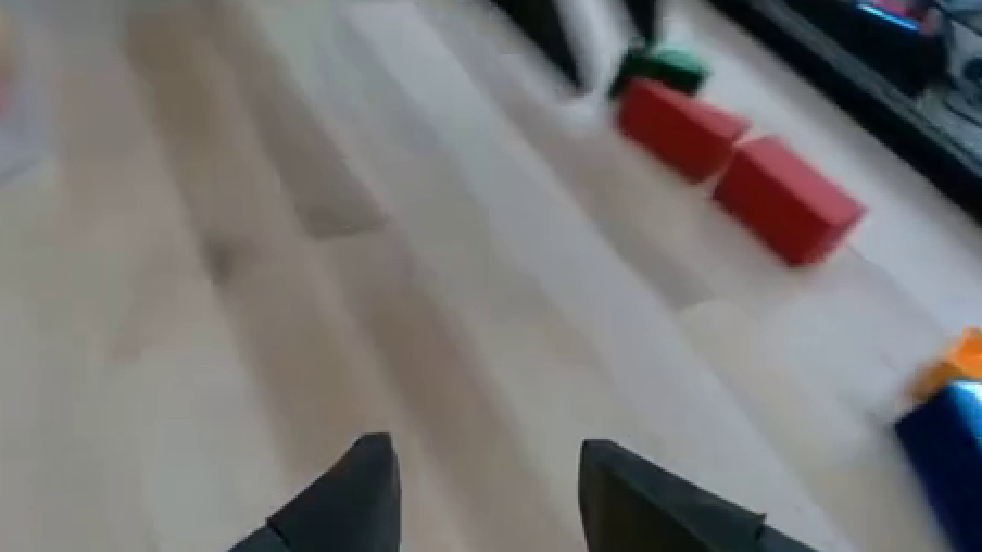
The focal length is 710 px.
1. If you number the objects in this photo along a horizontal line so that the orange block @ (976, 359) gets a larger number than the long red studded plastic block @ (774, 192), do you start counting from the left or right?
Left
2. Of the long red studded plastic block @ (774, 192) and the orange block @ (976, 359), how many sit further right in the photo than the orange block @ (976, 359): one or none?
None
